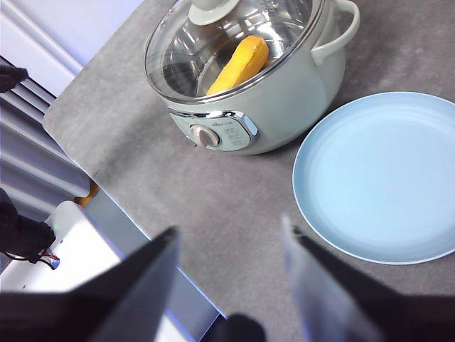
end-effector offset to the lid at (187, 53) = 2.6 inches left, 2.4 inches up, 15.4 inches forward
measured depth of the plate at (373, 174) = 14.2 inches
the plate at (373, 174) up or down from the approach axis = down
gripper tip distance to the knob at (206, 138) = 10.5 inches
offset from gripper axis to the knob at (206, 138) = 1.3 inches left, 1.3 inches down
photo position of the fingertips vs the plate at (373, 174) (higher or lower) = lower
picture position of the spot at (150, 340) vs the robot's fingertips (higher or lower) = lower
